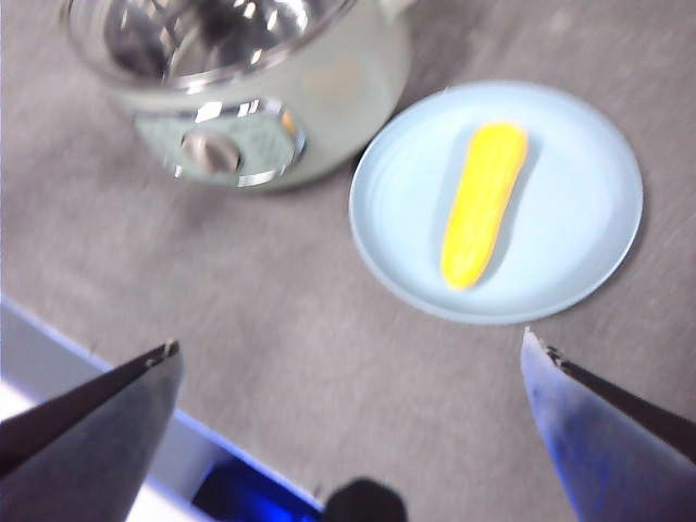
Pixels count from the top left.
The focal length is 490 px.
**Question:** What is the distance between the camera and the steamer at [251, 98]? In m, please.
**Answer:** 0.317 m

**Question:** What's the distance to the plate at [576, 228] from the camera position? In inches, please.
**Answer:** 13.8 in

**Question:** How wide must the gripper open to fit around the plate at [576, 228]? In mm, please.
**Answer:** 204 mm

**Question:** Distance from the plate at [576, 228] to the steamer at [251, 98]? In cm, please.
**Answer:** 24.2 cm

